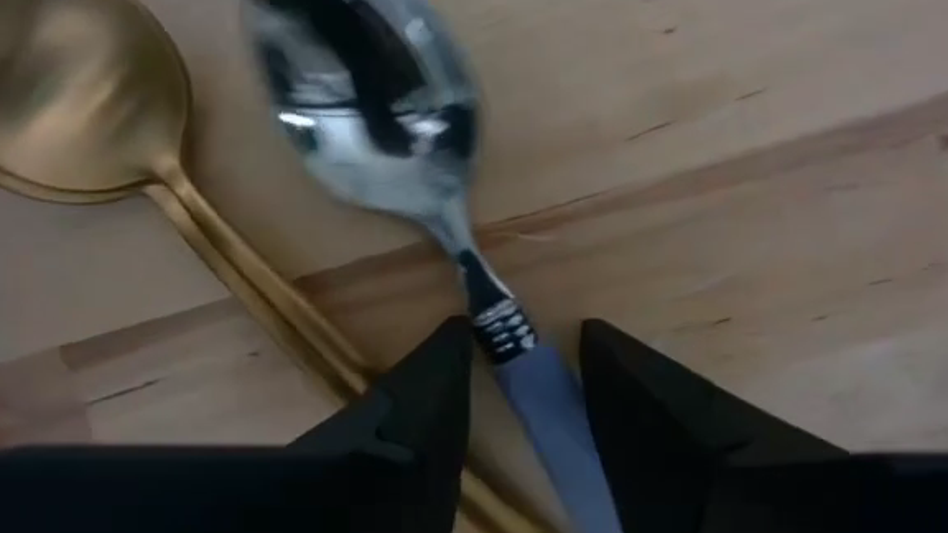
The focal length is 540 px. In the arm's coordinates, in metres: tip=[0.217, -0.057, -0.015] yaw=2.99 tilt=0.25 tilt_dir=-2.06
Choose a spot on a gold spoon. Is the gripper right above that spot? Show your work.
Gold spoon: at (102, 134)
Where the gripper would land: (533, 346)
Error right in the picture ≈ -0.077 m
Error up in the picture ≈ 0.042 m
Picture right, in the arm's axes = (cos(yaw), sin(yaw)) = (cos(2.99), sin(2.99)) = (-0.989, 0.151)
Picture up, in the arm's axes = (-sin(yaw), cos(yaw)) = (-0.151, -0.989)
Move = error right × picture right + error up × picture up = -0.077 × (-0.989, 0.151) + 0.042 × (-0.151, -0.989) = (0.070, -0.053) m
Target = tip + move = (0.217, -0.057) + (0.070, -0.053) = (0.287, -0.110) m
Length of the move = √(0.070² + (-0.053)²) = 0.088 m
Lined up (within 0.02 m)? 0.088 ≥ 0.02, so no
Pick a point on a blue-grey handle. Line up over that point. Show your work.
Blue-grey handle: at (560, 420)
Where the gripper would land: (533, 346)
Error right in the picture ≈ 0.004 m
Error up in the picture ≈ -0.015 m
Picture right, in the arm's axes = (cos(yaw), sin(yaw)) = (cos(2.99), sin(2.99)) = (-0.989, 0.151)
Picture up, in the arm's axes = (-sin(yaw), cos(yaw)) = (-0.151, -0.989)
Move = error right × picture right + error up × picture up = 0.004 × (-0.989, 0.151) + (-0.015) × (-0.151, -0.989) = (-0.002, 0.015) m
Target = tip + move = (0.217, -0.057) + (-0.002, 0.015) = (0.215, -0.042) m
Length of the move = √((-0.002)² + 0.015²) = 0.015 m
Lined up before the move (within 0.02 m)? 0.015 < 0.02, so yes
